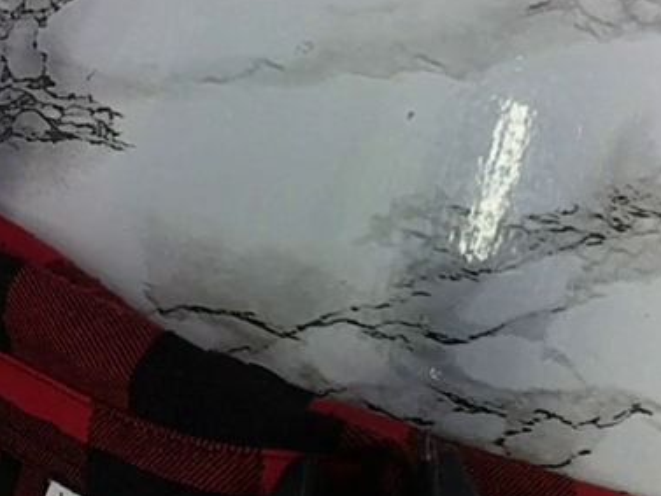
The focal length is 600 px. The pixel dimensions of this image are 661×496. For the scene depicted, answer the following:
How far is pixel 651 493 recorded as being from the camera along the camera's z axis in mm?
123

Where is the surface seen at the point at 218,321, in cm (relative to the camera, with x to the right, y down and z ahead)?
(-2.8, 1.9, 14.9)

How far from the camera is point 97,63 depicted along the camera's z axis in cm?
16.3

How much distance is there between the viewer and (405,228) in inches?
5.53

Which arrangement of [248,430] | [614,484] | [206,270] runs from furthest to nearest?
[206,270] → [614,484] → [248,430]

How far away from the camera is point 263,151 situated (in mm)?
150

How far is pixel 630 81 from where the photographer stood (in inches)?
5.16

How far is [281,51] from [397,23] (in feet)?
0.10

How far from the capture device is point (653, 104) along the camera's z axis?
129 mm

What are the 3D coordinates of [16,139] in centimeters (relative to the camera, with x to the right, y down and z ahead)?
(-9.7, -3.1, 16.8)

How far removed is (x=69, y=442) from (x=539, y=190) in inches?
4.58

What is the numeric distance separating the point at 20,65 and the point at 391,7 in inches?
4.67

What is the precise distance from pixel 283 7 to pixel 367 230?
64 mm

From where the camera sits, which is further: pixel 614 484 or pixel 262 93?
pixel 262 93

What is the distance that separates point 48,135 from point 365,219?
3.89 inches

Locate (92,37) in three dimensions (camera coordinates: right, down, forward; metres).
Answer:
(-0.073, -0.062, 0.165)

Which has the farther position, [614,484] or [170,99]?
[170,99]

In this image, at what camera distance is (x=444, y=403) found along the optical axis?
0.14m

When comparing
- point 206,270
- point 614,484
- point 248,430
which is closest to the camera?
point 248,430

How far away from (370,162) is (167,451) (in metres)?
0.08

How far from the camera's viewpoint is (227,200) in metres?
0.15

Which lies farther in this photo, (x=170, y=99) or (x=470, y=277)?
(x=170, y=99)

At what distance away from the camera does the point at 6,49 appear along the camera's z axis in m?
0.17
